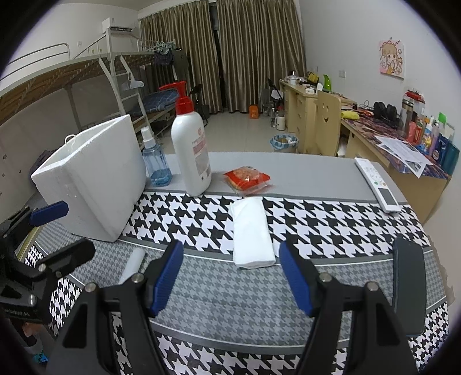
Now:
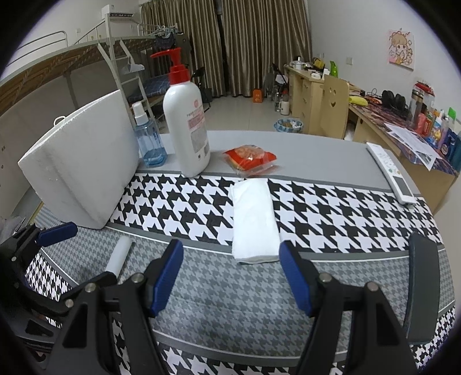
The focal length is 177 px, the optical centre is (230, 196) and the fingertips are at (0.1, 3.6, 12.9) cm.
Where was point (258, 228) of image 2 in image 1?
[254, 239]
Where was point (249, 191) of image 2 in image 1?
[246, 208]
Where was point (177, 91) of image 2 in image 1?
[183, 121]
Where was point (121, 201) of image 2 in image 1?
[132, 217]
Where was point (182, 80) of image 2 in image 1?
[188, 111]
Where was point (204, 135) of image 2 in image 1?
[206, 158]
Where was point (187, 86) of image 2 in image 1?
[192, 116]
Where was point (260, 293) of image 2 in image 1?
[257, 292]
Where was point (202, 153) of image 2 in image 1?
[205, 175]
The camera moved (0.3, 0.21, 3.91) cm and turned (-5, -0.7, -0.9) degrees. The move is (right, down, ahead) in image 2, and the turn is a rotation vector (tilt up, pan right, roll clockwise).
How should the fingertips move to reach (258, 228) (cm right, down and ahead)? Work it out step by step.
Match in image 1: (254, 239)
Lens distortion: small
With the camera's turn undone = (254, 239) rotated by (5, 0.7, 0.9) degrees = (255, 223)
Shift in y = 223 - 228 = -5 px, too small to triangulate
Estimated depth: about 18.3 cm
Right of the camera = (x - centre x) * depth / focal length = (258 - 230) * 18.3 / 177 = 2.9 cm
Down from the camera = (y - centre y) * depth / focal length = (228 - 196) * 18.3 / 177 = 3.3 cm
Offset = (right, down, depth) - fingertips = (2.9, 3.3, 18.3) - (0.1, 3.6, 12.9) = (2.8, -0.3, 5.4) cm
Between the fingers? no
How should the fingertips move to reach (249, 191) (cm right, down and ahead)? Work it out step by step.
Match in image 1: (246, 208)
Lens distortion: small
With the camera's turn undone = (246, 208) rotated by (5, 0.7, 0.9) degrees = (248, 193)
Shift in y = 193 - 191 = 2 px, too small to triangulate
Estimated depth: about 22.6 cm
Right of the camera = (x - centre x) * depth / focal length = (249 - 230) * 22.6 / 177 = 2.4 cm
Down from the camera = (y - centre y) * depth / focal length = (191 - 196) * 22.6 / 177 = -0.6 cm
Offset = (right, down, depth) - fingertips = (2.4, -0.6, 22.6) - (0.1, 3.6, 12.9) = (2.3, -4.2, 9.7) cm
Between the fingers? no
